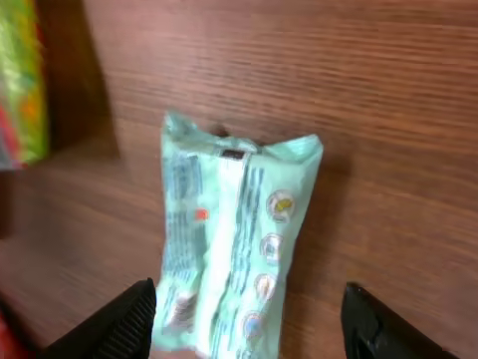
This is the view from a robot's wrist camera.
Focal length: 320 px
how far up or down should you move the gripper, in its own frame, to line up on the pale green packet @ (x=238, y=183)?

Up by 1.3 cm

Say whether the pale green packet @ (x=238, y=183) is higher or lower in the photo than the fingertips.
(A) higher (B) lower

A

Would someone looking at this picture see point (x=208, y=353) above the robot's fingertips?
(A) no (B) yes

A

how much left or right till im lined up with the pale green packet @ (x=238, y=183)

Left by 0.4 cm

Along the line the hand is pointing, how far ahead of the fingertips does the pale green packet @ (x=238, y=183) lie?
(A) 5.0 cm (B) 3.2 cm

A

